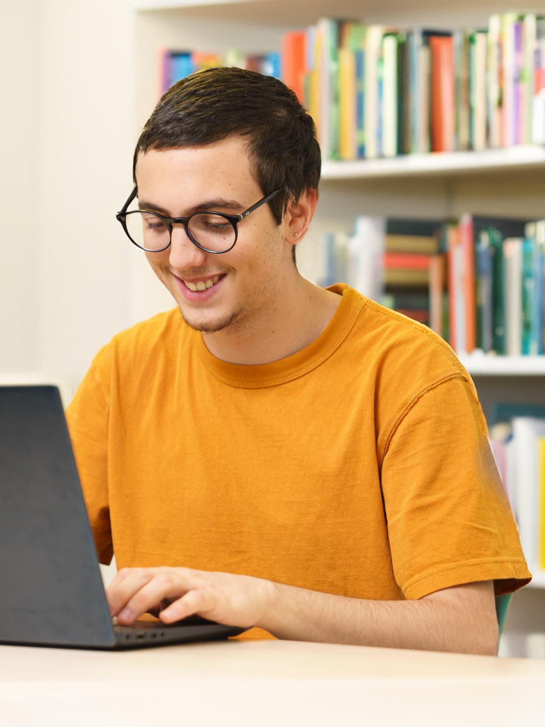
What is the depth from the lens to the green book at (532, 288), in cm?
387.3
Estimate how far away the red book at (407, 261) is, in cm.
399.9
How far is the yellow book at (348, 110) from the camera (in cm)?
398.7
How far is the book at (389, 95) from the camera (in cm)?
395.1
